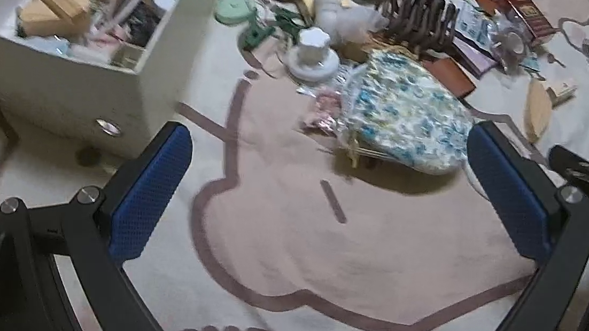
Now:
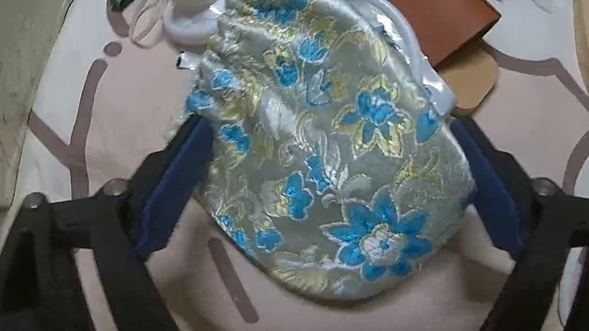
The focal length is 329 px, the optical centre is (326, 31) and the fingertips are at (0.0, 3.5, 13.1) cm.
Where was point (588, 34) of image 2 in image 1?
[532, 104]
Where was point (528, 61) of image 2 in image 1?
[489, 114]
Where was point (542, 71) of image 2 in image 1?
[497, 120]
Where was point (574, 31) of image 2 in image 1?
[525, 101]
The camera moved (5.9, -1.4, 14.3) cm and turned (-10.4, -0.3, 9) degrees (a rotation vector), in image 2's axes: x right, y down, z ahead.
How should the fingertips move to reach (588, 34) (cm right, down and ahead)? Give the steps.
In image 1: (532, 104)
Lens distortion: too large to triangulate
Depth by eye ≈ 16.6 cm
Right of the camera ≈ 17.2 cm
Down from the camera ≈ 0.2 cm
Offset = (right, down, depth) − fingertips = (17.2, 0.2, 16.6) − (0.0, 3.5, 13.1) = (17.2, -3.3, 3.5) cm
Would the fingertips close on that exact spot? no
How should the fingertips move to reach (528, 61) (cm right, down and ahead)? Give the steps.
In image 1: (489, 114)
Lens distortion: too large to triangulate
Depth by eye ≈ 16.7 cm
Right of the camera ≈ 11.9 cm
Down from the camera ≈ 1.7 cm
Offset = (right, down, depth) − fingertips = (11.9, 1.7, 16.7) − (0.0, 3.5, 13.1) = (11.9, -1.8, 3.6) cm
Would the fingertips close on that exact spot? no
